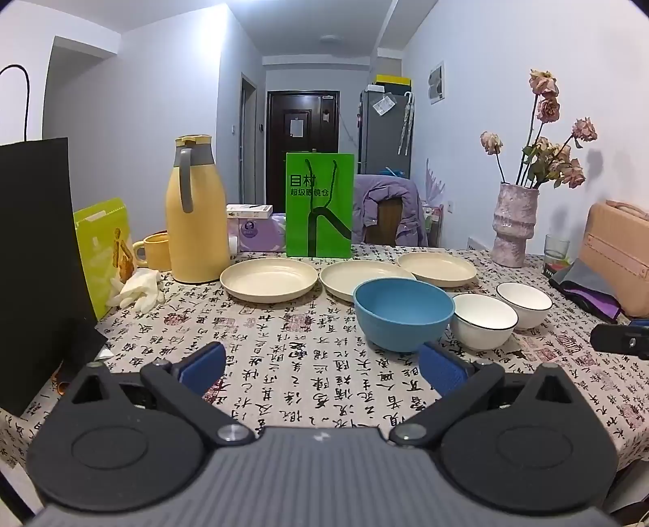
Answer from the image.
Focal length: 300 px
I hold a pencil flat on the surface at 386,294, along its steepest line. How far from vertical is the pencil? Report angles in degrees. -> 32 deg
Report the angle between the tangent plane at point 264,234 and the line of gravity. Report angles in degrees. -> 4 deg
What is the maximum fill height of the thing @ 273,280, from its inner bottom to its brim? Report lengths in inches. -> 1.0 inches
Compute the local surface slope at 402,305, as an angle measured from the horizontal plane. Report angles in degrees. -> 54 deg
